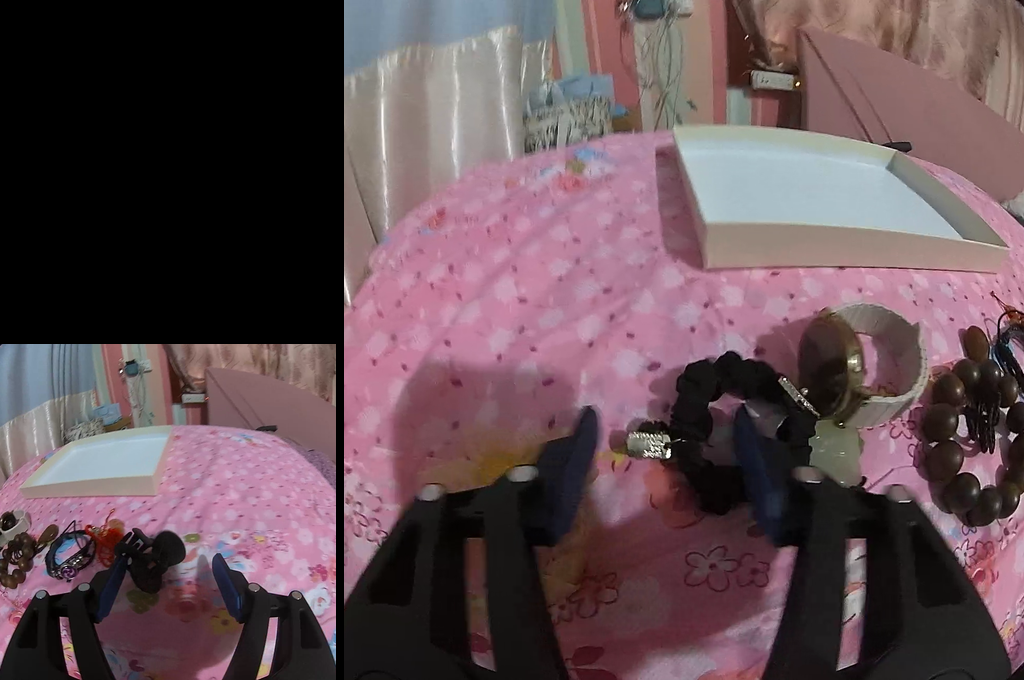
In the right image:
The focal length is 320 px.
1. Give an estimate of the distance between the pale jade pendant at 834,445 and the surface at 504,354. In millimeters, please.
Best guess: 151 mm.
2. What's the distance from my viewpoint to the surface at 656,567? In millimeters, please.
I'd say 86 mm.
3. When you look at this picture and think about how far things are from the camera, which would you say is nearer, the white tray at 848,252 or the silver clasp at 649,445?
The silver clasp sits closer.
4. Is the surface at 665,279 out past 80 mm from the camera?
Yes
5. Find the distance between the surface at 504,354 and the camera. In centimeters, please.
Roughly 14.2 cm.
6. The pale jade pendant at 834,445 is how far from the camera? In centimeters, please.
It's roughly 10.2 cm from the lens.
